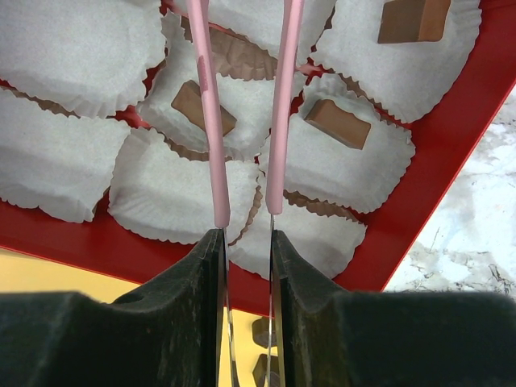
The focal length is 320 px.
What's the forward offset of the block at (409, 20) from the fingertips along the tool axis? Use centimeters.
roughly 8.5 centimeters

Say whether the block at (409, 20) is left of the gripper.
no

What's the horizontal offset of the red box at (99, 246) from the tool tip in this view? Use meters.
0.088 meters left

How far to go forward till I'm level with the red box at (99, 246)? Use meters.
roughly 0.014 meters

